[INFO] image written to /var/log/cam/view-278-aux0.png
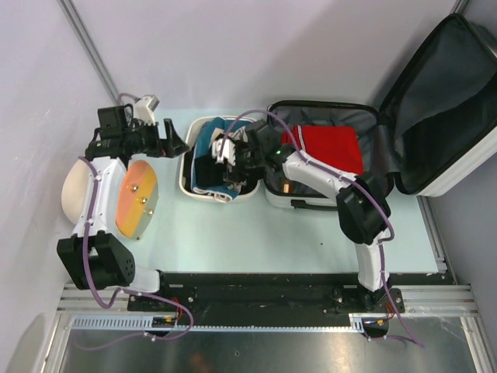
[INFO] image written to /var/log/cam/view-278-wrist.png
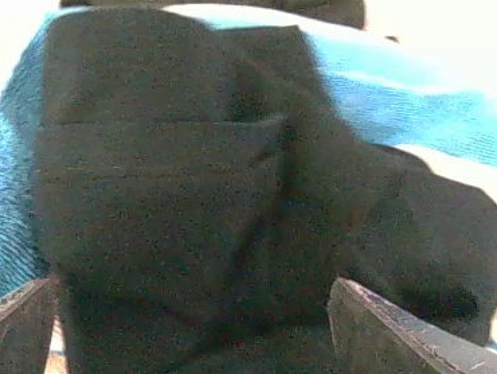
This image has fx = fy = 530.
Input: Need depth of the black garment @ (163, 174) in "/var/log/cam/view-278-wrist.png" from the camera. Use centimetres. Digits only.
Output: 15.7
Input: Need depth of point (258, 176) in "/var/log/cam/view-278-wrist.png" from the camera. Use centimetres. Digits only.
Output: 17.3
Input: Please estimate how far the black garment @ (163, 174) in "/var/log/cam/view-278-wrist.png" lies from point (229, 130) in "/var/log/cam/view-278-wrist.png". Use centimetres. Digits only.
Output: 2.6
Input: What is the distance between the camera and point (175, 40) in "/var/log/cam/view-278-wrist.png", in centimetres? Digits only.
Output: 17.4
